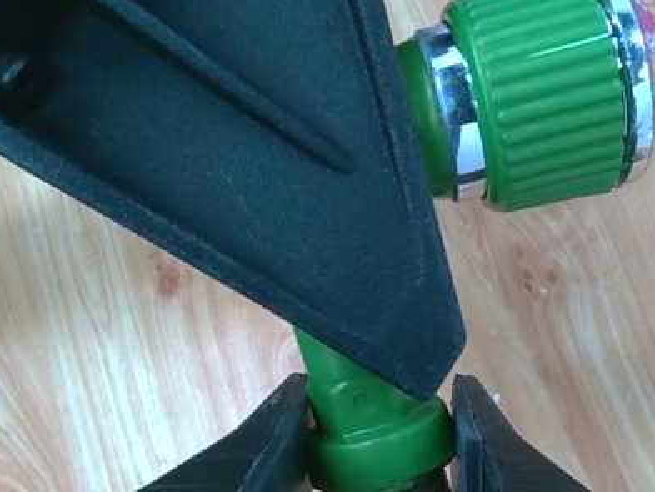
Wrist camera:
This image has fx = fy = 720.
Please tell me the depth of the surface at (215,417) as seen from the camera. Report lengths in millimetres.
320mm

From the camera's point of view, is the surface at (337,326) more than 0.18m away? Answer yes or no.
no

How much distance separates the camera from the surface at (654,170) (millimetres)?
309mm

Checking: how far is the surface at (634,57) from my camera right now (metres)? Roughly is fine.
0.11m

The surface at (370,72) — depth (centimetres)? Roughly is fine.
10cm

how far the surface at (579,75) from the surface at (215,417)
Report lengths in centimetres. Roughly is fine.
25cm

